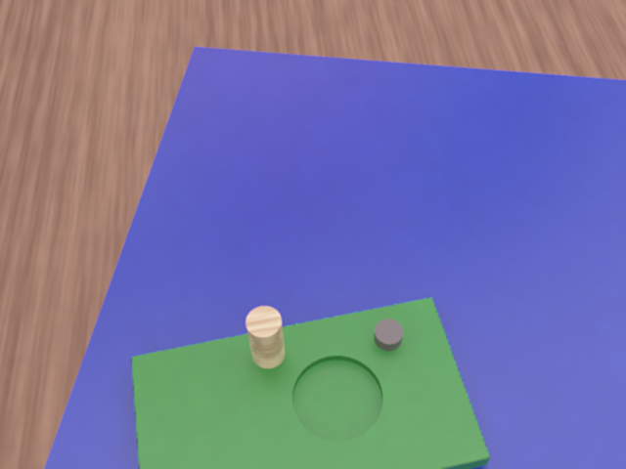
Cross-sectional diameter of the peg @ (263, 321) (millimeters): 16
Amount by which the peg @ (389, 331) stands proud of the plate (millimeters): 7
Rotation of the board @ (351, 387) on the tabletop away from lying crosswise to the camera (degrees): 12
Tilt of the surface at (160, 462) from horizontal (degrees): 0
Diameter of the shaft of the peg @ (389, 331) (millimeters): 14
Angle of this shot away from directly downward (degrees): 36
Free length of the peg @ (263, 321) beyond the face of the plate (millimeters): 32
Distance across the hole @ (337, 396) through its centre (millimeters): 43
